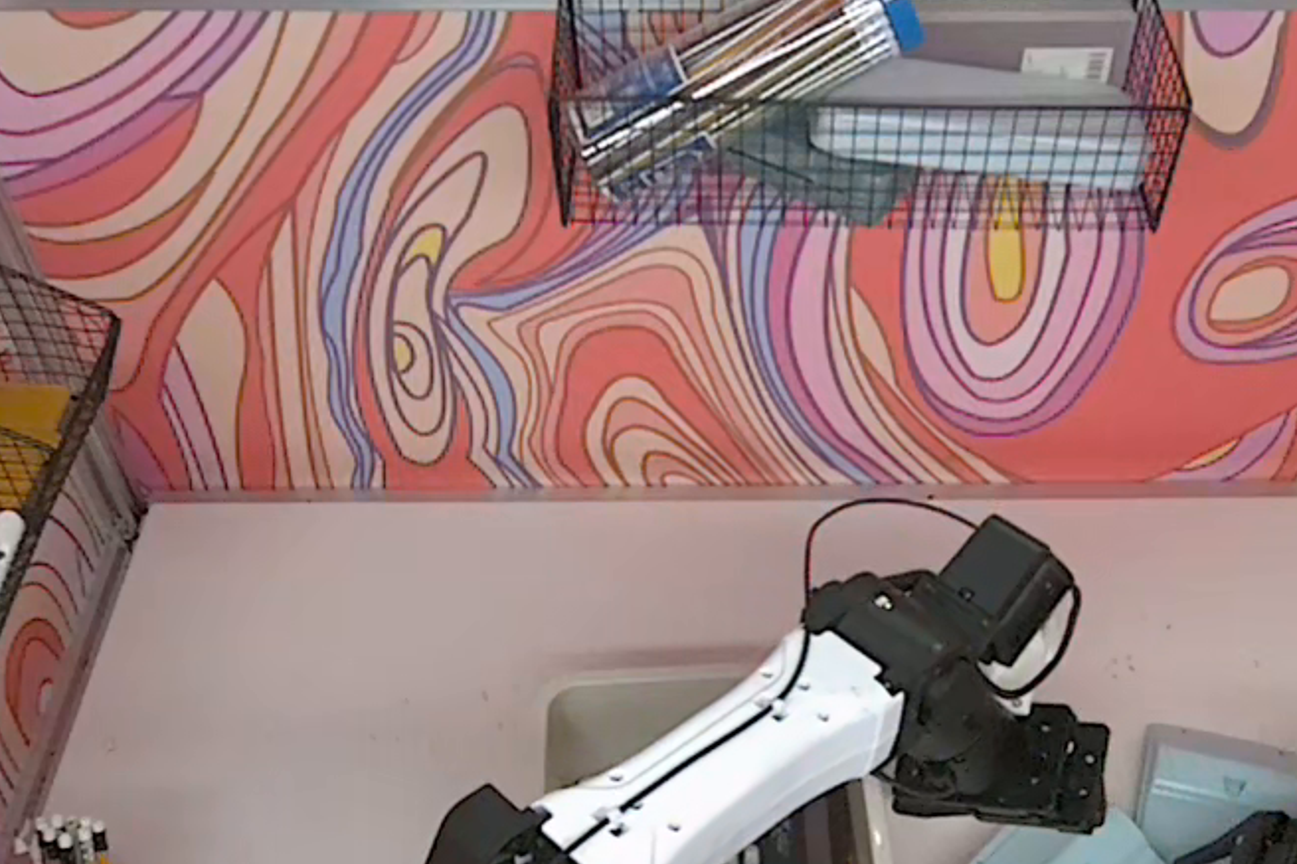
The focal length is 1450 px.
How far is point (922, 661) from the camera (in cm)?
67.4
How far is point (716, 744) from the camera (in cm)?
61.6
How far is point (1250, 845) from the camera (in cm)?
85.0
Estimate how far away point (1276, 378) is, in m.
1.19
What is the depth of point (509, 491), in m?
1.26
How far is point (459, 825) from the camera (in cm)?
57.7
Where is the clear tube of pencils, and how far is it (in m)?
(849, 8), 0.792 m
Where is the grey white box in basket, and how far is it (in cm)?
(1033, 89), 90.0 cm
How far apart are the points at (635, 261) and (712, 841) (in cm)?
62.7
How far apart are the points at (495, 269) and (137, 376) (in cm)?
31.4
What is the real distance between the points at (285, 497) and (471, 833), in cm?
77.6
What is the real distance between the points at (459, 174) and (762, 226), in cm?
22.3
